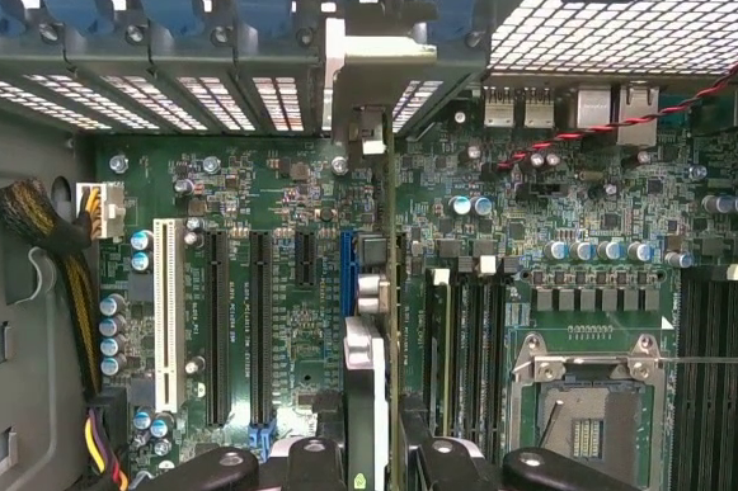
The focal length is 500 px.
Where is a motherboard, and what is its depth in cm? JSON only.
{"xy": [540, 265], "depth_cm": 23.6}
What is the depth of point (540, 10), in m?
0.139
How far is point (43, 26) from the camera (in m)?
0.115
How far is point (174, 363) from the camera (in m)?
0.219
